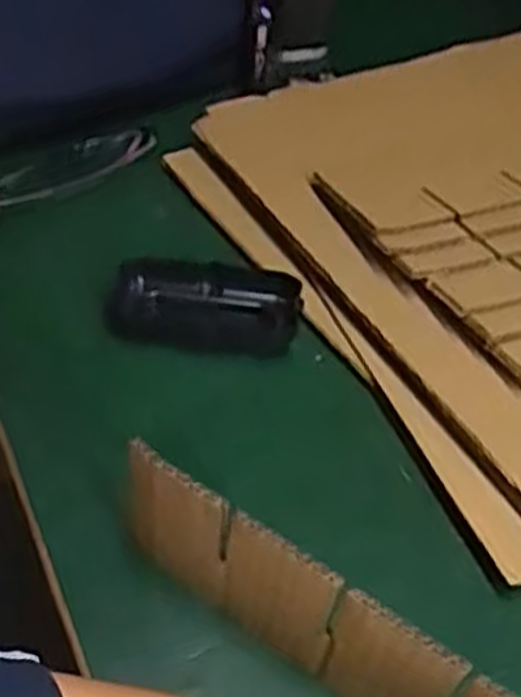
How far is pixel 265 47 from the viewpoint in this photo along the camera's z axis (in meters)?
0.71

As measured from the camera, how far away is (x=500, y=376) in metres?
0.52

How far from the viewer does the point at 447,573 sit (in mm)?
471

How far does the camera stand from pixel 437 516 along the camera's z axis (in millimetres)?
486

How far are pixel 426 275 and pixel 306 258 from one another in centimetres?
7.3

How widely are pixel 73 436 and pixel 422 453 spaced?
0.20 m

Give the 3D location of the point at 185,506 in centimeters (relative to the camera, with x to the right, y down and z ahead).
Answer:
(-3.3, 6.9, 40.2)

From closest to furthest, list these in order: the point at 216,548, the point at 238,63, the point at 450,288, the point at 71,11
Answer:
1. the point at 216,548
2. the point at 450,288
3. the point at 238,63
4. the point at 71,11

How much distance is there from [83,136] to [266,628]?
1.205 feet

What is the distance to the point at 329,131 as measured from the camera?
0.66 meters

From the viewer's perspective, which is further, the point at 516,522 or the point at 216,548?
the point at 516,522

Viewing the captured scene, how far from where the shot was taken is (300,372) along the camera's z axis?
54.5cm

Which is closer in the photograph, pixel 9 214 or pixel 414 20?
pixel 9 214

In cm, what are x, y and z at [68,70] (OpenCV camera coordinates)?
(-16.7, -24.0, 82.4)

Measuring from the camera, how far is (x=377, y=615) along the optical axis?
0.36m

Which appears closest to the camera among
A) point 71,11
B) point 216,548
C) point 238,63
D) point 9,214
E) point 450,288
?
point 216,548

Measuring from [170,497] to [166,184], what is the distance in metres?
0.30

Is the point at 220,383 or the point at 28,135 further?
the point at 28,135

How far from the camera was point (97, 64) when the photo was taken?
852 millimetres

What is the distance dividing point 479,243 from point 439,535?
18.2 centimetres

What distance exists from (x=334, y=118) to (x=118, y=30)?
0.846 feet

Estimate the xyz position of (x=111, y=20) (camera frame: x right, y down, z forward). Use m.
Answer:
(-0.125, -0.272, 0.799)

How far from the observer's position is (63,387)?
0.55 meters
